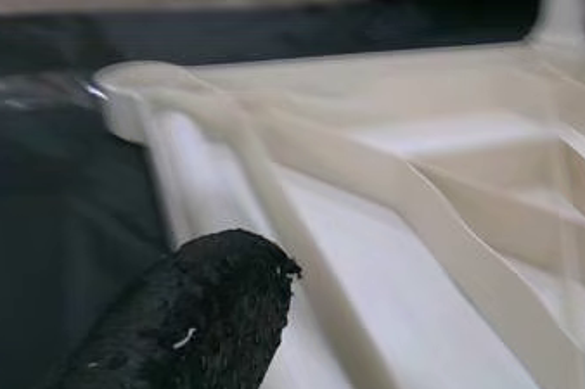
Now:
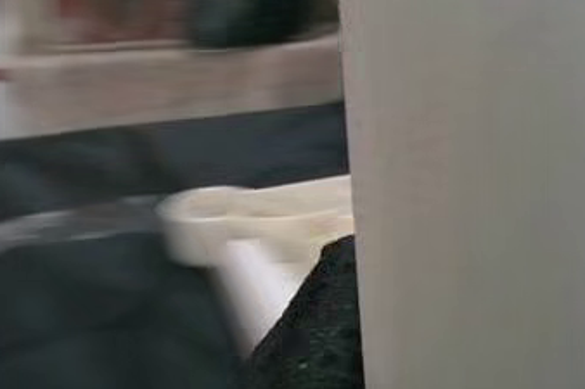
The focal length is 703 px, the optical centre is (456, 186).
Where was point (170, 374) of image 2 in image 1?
[79, 232]
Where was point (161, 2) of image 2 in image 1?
out of view
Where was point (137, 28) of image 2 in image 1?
out of view
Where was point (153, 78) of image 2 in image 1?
out of view
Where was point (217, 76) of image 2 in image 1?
out of view
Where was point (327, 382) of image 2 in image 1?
on the gripper
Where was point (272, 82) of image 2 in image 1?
out of view
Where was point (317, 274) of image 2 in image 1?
on the gripper
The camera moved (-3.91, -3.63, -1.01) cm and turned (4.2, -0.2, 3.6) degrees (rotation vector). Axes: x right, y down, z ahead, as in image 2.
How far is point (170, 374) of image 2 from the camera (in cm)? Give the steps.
In image 1: (79, 232)
Lens distortion: small
Without the rotation = (79, 232) rotated by (-4.2, 0.2, -3.6) degrees = (84, 308)
Shift in x = 84 − 170 = -86 px
Pixels from centre = 84 − 456 = -372 px
Depth = (focal length × move right − pixels from centre × move ahead) / shift = (703 × (-3.91) − (-372) × (-1.01)) / (-86) = (-2748.73 − 375.72) / (-86) = -3124.45 / (-86) = 36.3 cm
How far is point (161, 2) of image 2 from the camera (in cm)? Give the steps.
In image 1: out of view, so can't triangulate
Depth by eye ≈ 94.8 cm
